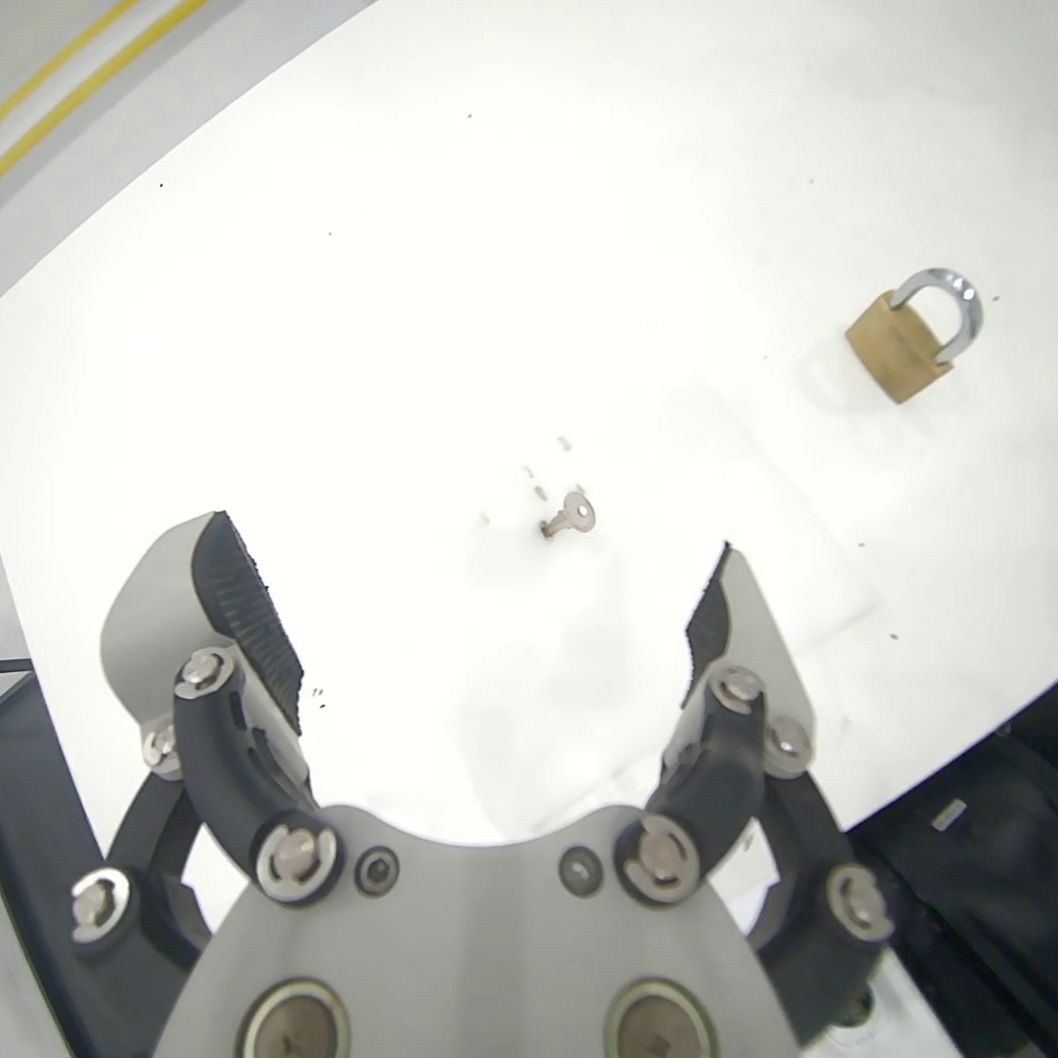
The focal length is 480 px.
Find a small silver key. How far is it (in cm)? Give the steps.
Pixel: (574, 515)
Edge pixels: (543, 535), (590, 504)
Span in pixels = sqrt((590 - 543)**2 + (535 - 504)**2) = 56 px
Physical span ~ 2.8 cm
Depth = focal length * physical span / span in pixels = 480 * 2.8 / 56 = 24.0 cm
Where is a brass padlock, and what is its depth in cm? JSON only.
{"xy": [907, 340], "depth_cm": 20.2}
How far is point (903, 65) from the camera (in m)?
0.250
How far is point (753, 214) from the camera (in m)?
0.253
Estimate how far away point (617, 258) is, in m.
0.263
